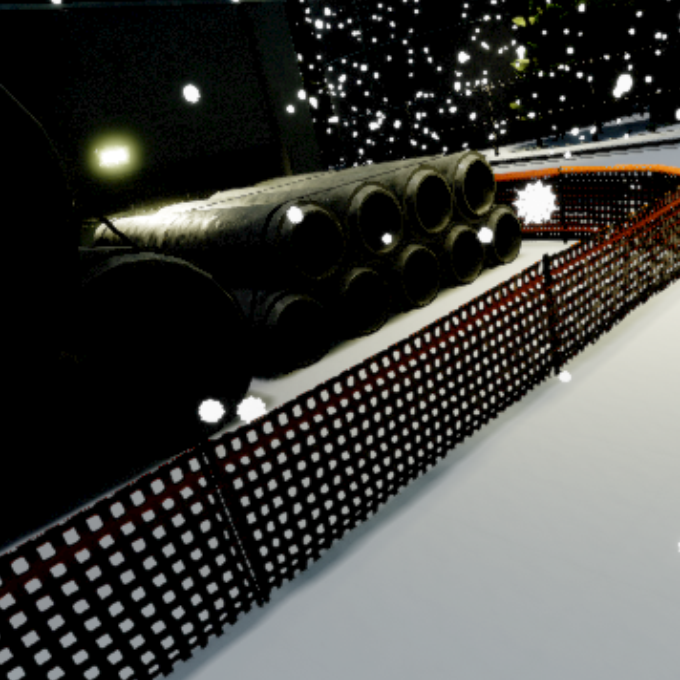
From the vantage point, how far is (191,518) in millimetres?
3153

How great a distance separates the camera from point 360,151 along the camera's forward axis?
35.8m

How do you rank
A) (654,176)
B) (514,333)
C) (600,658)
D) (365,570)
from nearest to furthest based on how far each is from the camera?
(600,658) < (365,570) < (514,333) < (654,176)

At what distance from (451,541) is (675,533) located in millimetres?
1297

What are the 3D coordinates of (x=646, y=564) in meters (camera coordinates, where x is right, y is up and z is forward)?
(1.63, -1.19, 2.95)

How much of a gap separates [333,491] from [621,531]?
1744mm

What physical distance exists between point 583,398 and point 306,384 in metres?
3.31

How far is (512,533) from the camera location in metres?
3.48

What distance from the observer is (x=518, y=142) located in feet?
112

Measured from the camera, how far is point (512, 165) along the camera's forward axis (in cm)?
2495

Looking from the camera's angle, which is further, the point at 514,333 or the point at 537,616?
the point at 514,333

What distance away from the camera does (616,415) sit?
14.6ft

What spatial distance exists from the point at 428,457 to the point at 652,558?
6.25 feet

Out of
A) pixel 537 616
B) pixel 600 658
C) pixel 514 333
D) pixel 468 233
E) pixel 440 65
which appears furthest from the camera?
pixel 440 65

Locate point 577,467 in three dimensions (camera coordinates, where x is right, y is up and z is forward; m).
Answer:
(1.64, -0.87, 3.94)

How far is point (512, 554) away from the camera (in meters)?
3.31

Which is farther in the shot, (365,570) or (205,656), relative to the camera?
(365,570)

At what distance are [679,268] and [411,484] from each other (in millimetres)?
4786

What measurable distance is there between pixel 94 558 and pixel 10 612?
0.36 m

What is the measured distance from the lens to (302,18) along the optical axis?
4475 centimetres

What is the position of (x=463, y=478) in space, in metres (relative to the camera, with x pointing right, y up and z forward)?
(0.88, -0.99, 4.18)

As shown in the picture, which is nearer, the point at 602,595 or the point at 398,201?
the point at 602,595

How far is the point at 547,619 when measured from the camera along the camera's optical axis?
9.18 feet
